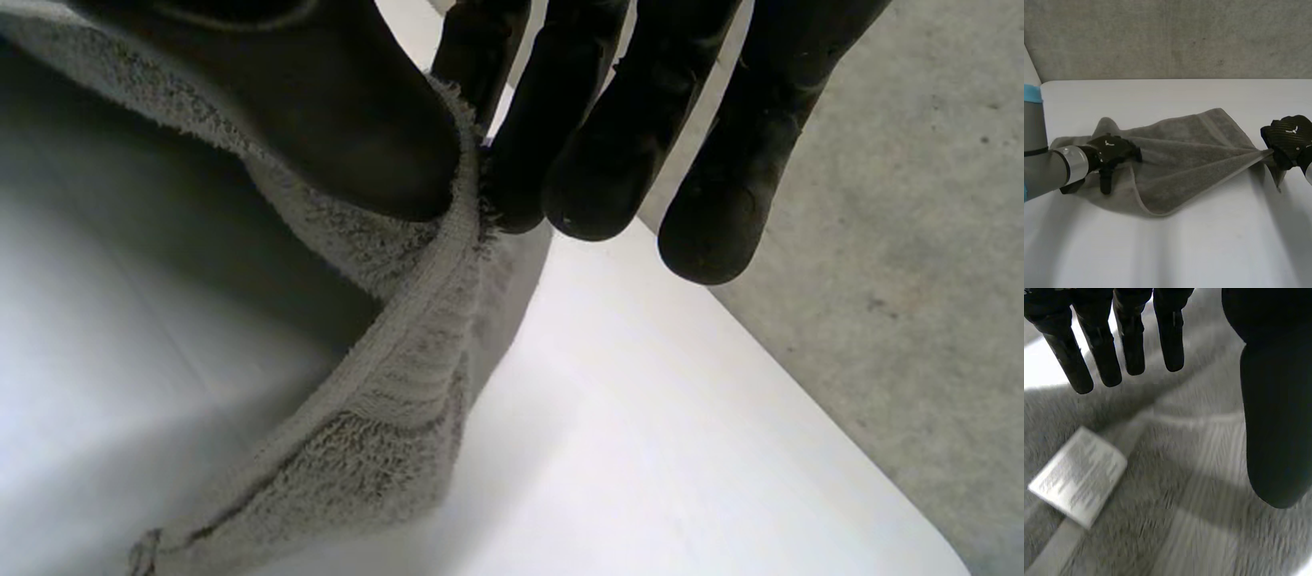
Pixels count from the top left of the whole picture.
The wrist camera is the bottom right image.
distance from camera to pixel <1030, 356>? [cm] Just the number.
51.0
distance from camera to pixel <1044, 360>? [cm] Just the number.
46.9
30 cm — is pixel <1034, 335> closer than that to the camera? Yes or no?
no
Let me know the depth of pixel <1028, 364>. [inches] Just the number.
18.8
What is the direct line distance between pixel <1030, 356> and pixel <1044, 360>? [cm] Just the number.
6.9
